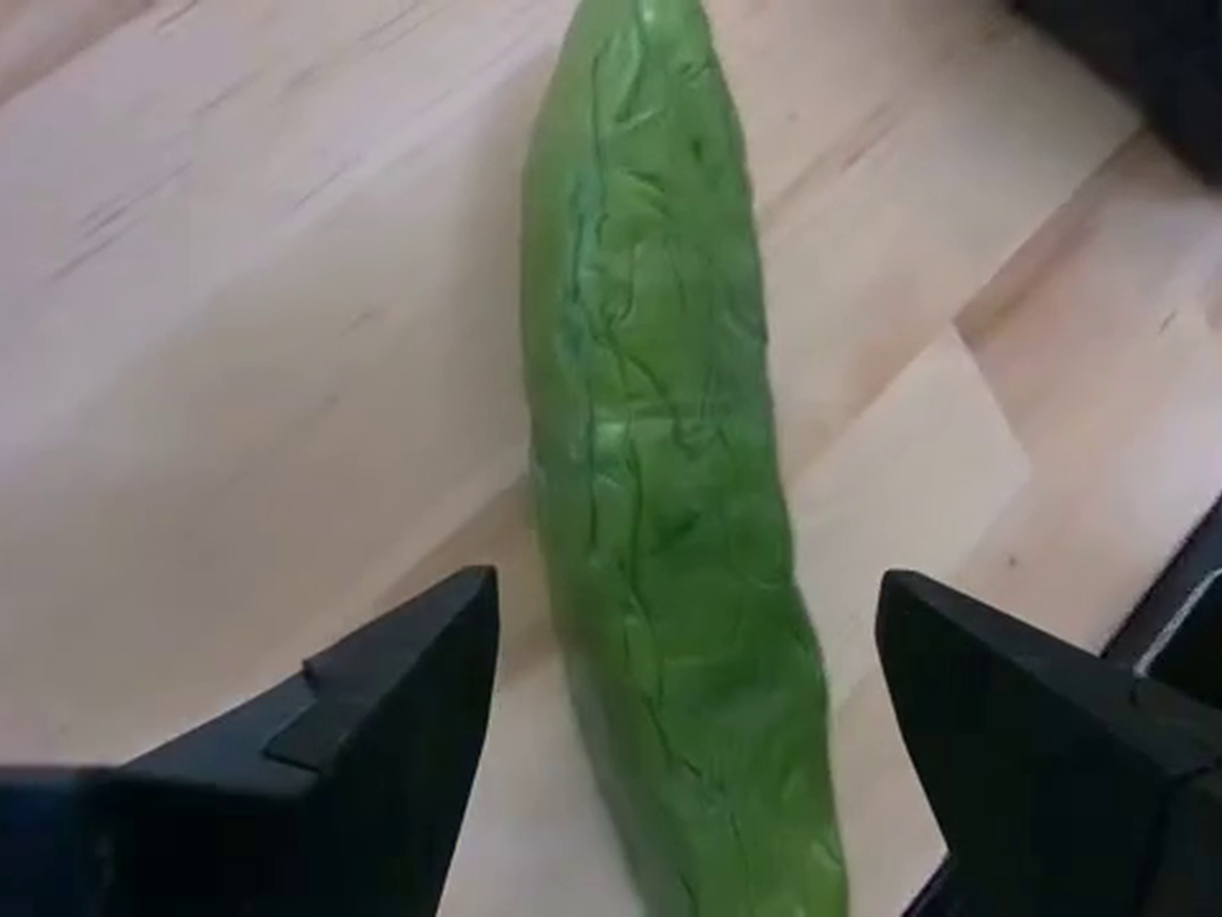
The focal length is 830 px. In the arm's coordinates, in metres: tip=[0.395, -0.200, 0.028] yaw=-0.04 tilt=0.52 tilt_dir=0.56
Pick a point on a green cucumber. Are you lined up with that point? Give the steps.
Green cucumber: pixel (663, 510)
Spot straight below the gripper: (705, 609)
Gap right in the image ~ -0.007 m
Gap up in the image ~ 0.014 m
Image right, in the arm's axes = (cos(yaw), sin(yaw)) = (cos(-0.04), sin(-0.04)) = (0.999, -0.040)
Image up, in the arm's axes = (-sin(yaw), cos(yaw)) = (0.040, 0.999)
Move = gap right * image right + gap up * image up = -0.007 * (0.999, -0.040) + 0.014 * (0.040, 0.999) = (-0.006, 0.014) m
Target = tip + move = (0.395, -0.200) + (-0.006, 0.014) = (0.389, -0.186) m
Length of the move = sqrt((-0.006)**2 + 0.014**2) = 0.015 m
Lined up (within 0.02 m)? 0.015 < 0.02, so yes
